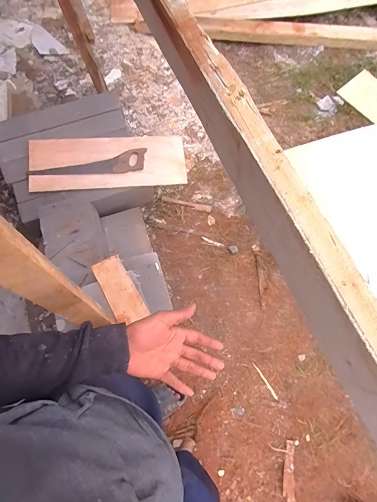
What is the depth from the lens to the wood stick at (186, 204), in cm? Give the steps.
Edge pixels: (161, 199), (211, 210)
True span across the view ~ 26.5 cm
Span in the image = sqrt((211 - 161)**2 + (210 - 199)**2) = 51 px
Focal length ~ 310 px
Distance from the camera = focal length * true span / span in the image = 310 * 26.5 / 51 = 161.1 cm
